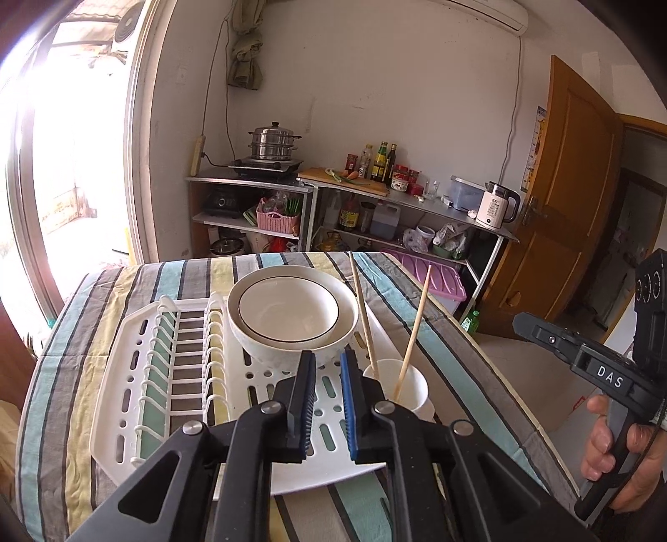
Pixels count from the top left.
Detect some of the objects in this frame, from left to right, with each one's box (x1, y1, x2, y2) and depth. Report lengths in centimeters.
- white plastic dish rack: [90, 293, 401, 494], 26.8 cm
- white bowl: [227, 265, 359, 371], 24.4 cm
- white bowl: [239, 276, 339, 343], 31.9 cm
- pink plastic basket: [256, 198, 300, 234], 128.5 cm
- wooden cutting board: [297, 168, 389, 196], 120.9 cm
- white cup: [363, 359, 434, 421], 23.3 cm
- clear plastic container: [370, 202, 401, 241], 150.3 cm
- green bottle: [371, 141, 388, 181], 141.7 cm
- pink plastic storage box: [384, 251, 466, 314], 137.0 cm
- clear plastic container: [451, 177, 485, 212], 125.1 cm
- green bottle: [461, 310, 479, 335], 136.0 cm
- electric kettle: [476, 181, 521, 229], 107.0 cm

